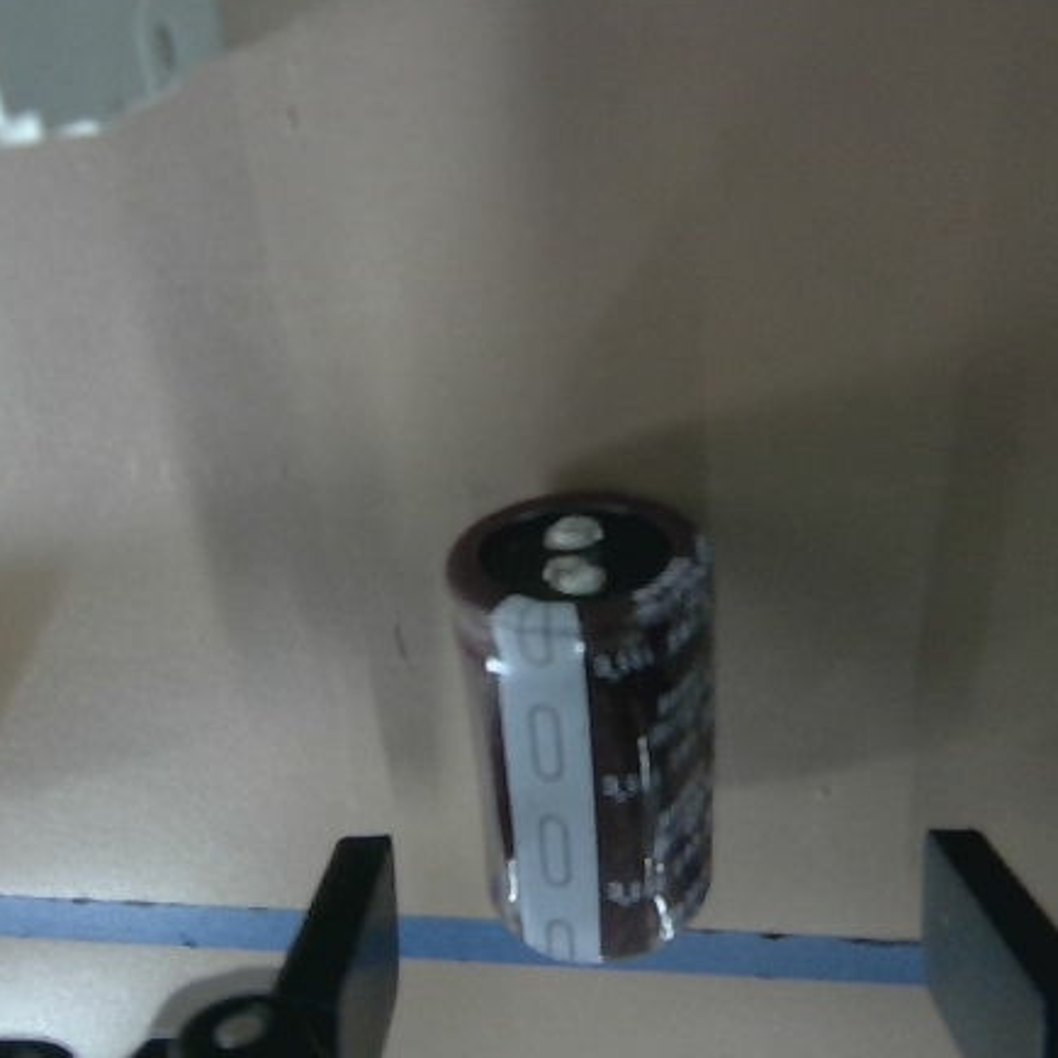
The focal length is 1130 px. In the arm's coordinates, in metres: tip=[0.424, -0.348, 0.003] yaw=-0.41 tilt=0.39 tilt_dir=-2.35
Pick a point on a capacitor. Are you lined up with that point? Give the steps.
Capacitor: pixel (577, 589)
Where the gripper would land: (657, 842)
Error right in the picture ≈ -0.009 m
Error up in the picture ≈ 0.057 m
Picture right, in the arm's axes = (cos(yaw), sin(yaw)) = (cos(-0.41), sin(-0.41)) = (0.917, -0.399)
Picture up, in the arm's axes = (-sin(yaw), cos(yaw)) = (0.399, 0.917)
Move = error right * picture right + error up * picture up = -0.009 * (0.917, -0.399) + 0.057 * (0.399, 0.917) = (0.014, 0.056) m
Target = tip + move = (0.424, -0.348) + (0.014, 0.056) = (0.438, -0.292) m
Distance to move = sqrt(0.014^2 + 0.056^2) = 0.058 m
Lined up (within 0.02 m)? 0.058 >= 0.02, so no
